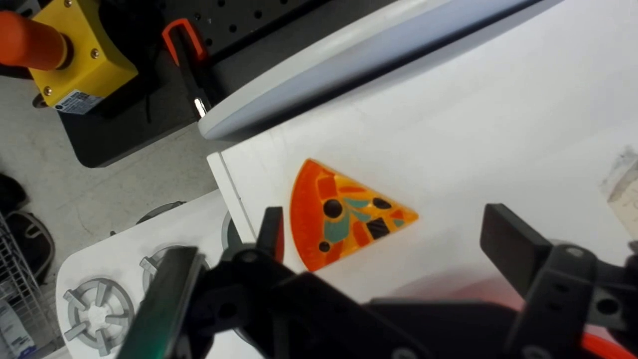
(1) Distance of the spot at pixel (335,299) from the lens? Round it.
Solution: ~9 centimeters.
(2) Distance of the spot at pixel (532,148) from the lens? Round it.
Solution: ~20 centimeters.
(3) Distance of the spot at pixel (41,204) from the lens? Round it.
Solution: ~123 centimeters.
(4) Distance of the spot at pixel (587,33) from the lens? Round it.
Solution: ~19 centimeters.
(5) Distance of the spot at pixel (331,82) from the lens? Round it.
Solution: ~20 centimeters.
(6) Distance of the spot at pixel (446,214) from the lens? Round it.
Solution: ~21 centimeters.
